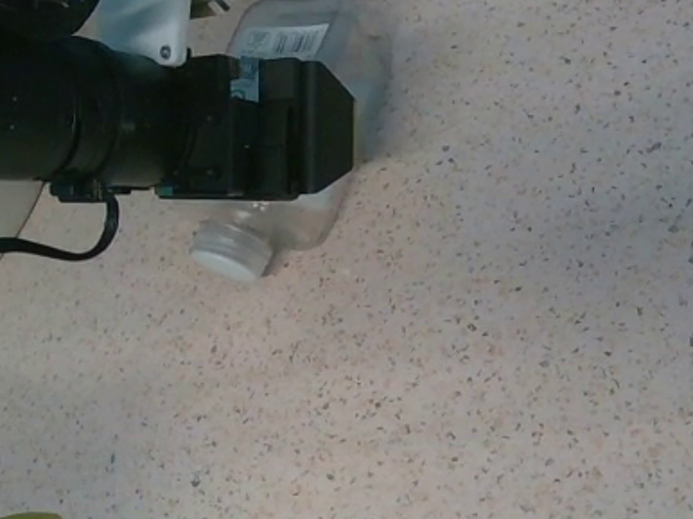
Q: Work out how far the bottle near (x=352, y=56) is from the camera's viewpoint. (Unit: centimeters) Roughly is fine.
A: Approximately 37 cm
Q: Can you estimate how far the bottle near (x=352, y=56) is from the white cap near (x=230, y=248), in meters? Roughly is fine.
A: Approximately 0.12 m
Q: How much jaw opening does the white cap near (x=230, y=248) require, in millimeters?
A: Approximately 28 mm
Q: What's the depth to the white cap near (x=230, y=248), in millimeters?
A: Approximately 371 mm
